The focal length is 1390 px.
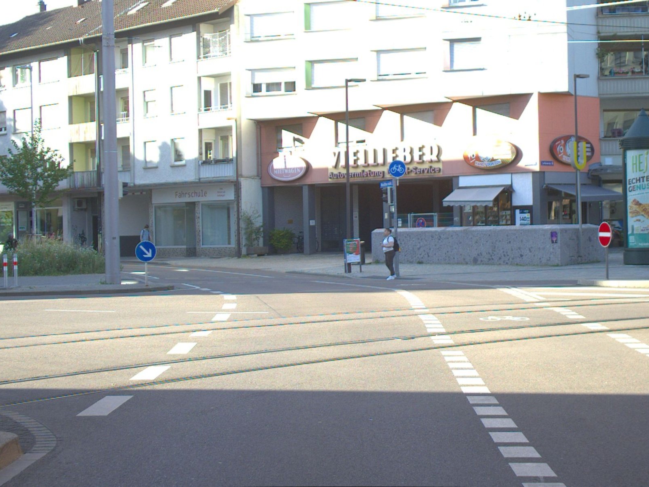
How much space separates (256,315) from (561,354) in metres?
8.90

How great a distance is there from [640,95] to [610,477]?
57095 millimetres

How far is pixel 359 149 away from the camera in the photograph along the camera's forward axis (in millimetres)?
67650

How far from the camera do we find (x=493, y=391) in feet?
42.1

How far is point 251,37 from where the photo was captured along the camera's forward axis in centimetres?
7168

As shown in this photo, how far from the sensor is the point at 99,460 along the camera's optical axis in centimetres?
907

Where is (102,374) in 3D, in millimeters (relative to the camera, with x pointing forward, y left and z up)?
(14716, 2348, -1372)

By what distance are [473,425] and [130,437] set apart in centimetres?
261

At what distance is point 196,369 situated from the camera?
583 inches

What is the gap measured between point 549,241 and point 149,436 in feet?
136

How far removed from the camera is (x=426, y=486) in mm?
8240

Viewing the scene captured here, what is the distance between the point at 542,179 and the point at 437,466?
5147 centimetres

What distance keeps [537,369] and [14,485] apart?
765 cm

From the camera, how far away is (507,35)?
59.7 meters

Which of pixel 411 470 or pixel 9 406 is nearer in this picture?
pixel 411 470

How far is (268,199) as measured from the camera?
237 feet

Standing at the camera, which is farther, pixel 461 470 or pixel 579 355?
pixel 579 355

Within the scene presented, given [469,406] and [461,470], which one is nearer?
[461,470]

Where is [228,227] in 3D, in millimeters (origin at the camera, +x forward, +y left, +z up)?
(74208, 5121, 880)

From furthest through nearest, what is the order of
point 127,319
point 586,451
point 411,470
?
point 127,319
point 586,451
point 411,470

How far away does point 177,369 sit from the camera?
14.9m

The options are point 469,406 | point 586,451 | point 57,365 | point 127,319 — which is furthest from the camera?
point 127,319

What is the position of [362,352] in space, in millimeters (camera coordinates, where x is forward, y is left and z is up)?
(16655, -461, -1293)
